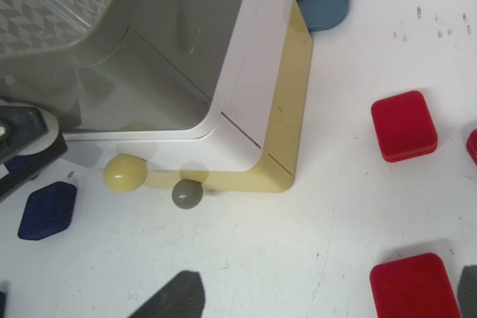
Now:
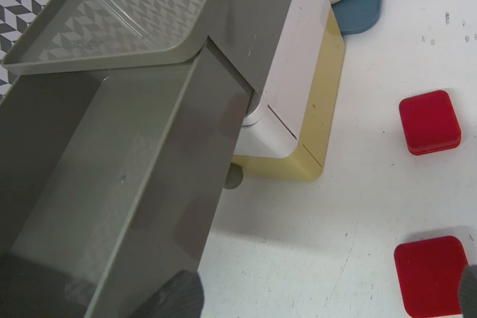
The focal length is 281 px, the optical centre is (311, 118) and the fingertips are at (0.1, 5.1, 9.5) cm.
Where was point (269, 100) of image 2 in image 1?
[222, 106]
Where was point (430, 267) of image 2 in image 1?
[409, 290]
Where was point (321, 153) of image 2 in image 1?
[291, 162]
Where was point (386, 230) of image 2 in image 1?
[361, 247]
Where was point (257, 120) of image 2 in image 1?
[210, 129]
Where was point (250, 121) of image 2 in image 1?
[201, 131]
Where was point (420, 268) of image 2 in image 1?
[398, 291]
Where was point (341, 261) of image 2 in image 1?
[313, 285]
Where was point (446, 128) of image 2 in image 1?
[422, 132]
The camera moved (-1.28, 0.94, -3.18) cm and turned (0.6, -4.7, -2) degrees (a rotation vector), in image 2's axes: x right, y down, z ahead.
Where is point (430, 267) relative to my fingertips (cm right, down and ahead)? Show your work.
Match in image 1: (409, 290)
Lens distortion: small
Corrected for the turn = (409, 290) rotated by (-0.6, 4.7, 2) degrees = (430, 304)
Parallax in y = 304 − 267 = 37 px
Pixels from centre = 304 − 118 = 186 px
Depth = (focal length × move down − pixels from centre × move ahead) ÷ parallax = (281 × 0.94 − 186 × (-3.18)) ÷ 37 = (264.14 − (-591.48)) ÷ 37 = 855.62 ÷ 37 = 23.1 cm
Right of the camera ≈ 9.7 cm
Down from the camera ≈ 11.4 cm
From the fingertips = (right, down, depth) − fingertips = (9.7, 11.4, 23.1) − (0.1, 5.1, 9.5) = (9.6, 6.3, 13.6) cm
Between the fingers? no
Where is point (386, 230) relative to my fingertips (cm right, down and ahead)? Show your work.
Match in image 1: (361, 247)
Lens distortion: small
Corrected for the turn = (361, 247) rotated by (-0.6, 4.7, 2) degrees = (381, 255)
Parallax in y = 255 − 230 = 25 px
Pixels from centre = 255 − 118 = 137 px
Depth = (focal length × move down − pixels from centre × move ahead) ÷ parallax = (281 × 0.94 − 137 × (-3.18)) ÷ 25 = (264.14 − (-435.66)) ÷ 25 = 699.8 ÷ 25 = 28.0 cm
Right of the camera ≈ 7.5 cm
Down from the camera ≈ 10.4 cm
From the fingertips = (right, down, depth) − fingertips = (7.5, 10.4, 28.0) − (0.1, 5.1, 9.5) = (7.4, 5.3, 18.5) cm
Between the fingers? no
